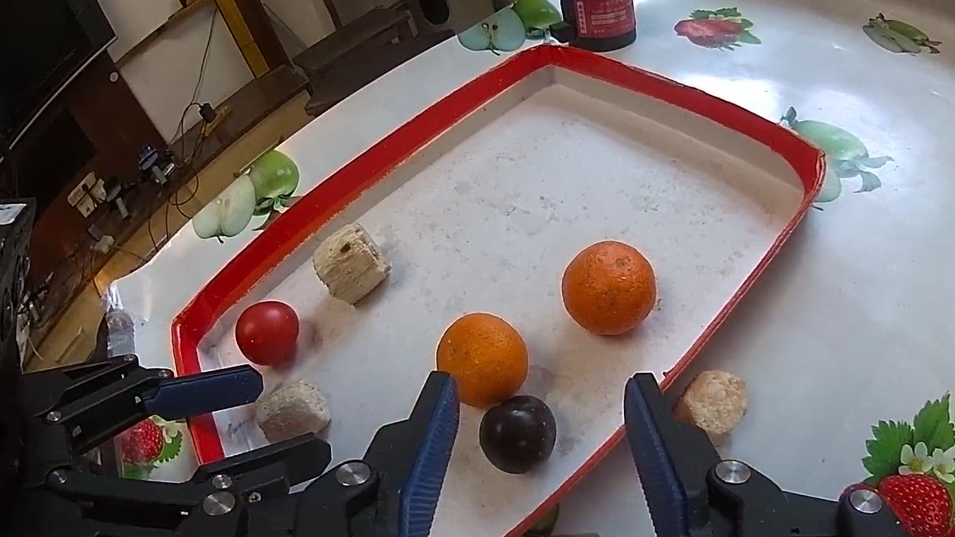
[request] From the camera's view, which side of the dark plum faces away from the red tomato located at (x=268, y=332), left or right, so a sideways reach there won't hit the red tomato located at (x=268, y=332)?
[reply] right
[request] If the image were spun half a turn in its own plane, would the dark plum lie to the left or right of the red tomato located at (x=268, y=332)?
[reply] left
